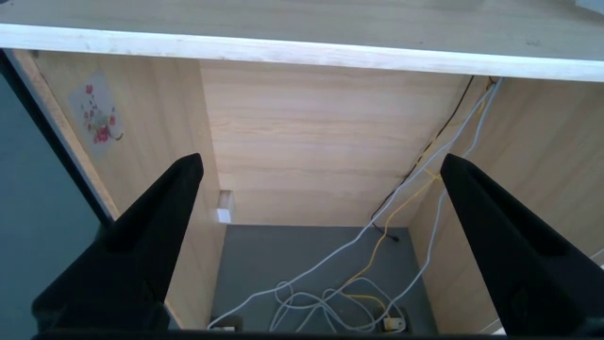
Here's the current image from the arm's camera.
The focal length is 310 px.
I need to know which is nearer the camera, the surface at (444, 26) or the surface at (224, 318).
surface at (444, 26)
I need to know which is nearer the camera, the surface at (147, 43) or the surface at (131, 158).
surface at (147, 43)
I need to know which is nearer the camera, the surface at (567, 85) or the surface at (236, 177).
surface at (567, 85)
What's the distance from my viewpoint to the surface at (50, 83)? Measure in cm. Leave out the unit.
26.2
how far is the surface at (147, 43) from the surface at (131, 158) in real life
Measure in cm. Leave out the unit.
26.4
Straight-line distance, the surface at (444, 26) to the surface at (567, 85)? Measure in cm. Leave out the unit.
56.1
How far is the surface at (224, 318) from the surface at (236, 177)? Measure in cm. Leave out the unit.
47.2
